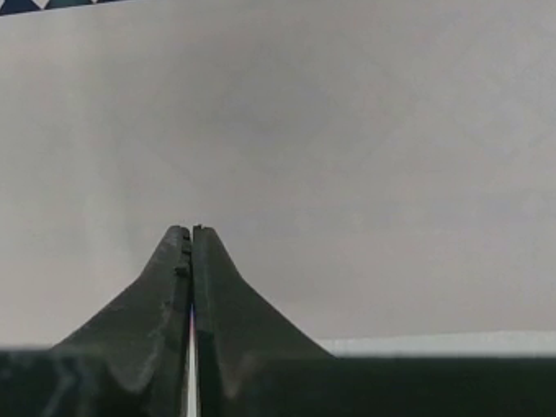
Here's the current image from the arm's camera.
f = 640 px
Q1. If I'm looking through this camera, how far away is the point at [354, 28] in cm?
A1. 20

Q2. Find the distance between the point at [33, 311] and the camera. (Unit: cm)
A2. 24

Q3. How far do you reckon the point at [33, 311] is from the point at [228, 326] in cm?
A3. 18

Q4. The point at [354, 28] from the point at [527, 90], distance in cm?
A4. 6

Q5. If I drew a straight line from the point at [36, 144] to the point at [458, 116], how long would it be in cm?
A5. 14

